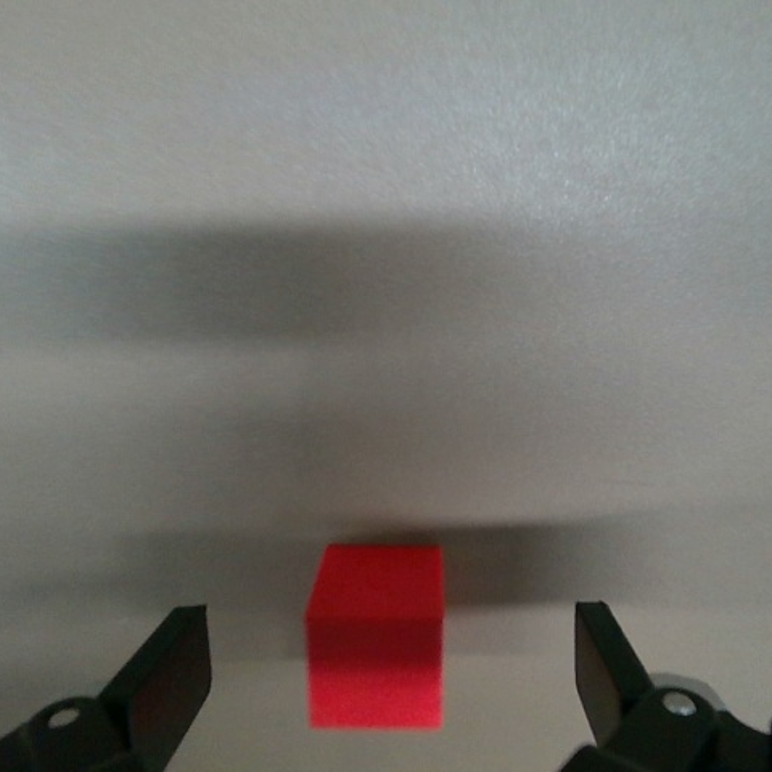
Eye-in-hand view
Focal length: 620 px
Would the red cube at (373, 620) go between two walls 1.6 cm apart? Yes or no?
No

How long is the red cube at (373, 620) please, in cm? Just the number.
4.7

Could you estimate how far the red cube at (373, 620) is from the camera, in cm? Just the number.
15.3

